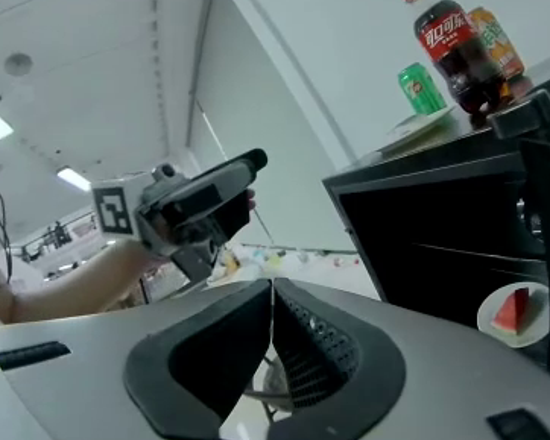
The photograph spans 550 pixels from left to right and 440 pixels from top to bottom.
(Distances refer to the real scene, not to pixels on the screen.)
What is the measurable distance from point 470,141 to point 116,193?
1.016 feet

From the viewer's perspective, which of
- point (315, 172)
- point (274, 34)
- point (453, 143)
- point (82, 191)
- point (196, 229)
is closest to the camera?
point (453, 143)

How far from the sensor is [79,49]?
125.6cm

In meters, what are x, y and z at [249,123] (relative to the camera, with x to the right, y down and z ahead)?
(-0.184, -0.701, 1.572)

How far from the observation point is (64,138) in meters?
2.16

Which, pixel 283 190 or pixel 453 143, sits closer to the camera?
pixel 453 143

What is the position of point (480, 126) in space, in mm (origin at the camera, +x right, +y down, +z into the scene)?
(160, -63, 133)

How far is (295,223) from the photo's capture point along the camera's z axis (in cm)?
175.2

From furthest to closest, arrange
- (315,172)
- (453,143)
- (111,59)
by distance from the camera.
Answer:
(111,59)
(315,172)
(453,143)

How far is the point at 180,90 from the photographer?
90.44 inches

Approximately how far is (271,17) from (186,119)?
270.0cm

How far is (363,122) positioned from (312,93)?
0.23m

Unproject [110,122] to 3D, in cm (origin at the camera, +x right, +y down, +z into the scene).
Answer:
(-218.4, -119.9, 243.0)

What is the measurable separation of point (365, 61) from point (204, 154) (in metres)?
2.87

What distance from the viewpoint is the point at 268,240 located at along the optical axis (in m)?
2.54

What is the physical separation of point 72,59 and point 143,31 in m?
0.72

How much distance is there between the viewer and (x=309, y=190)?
136.8 cm

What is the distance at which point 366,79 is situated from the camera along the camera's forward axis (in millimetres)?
560

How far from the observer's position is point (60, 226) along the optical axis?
347.3cm

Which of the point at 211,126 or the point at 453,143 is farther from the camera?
the point at 211,126

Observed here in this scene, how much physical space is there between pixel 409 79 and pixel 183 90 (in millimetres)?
2695

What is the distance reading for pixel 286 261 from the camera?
218.7 cm
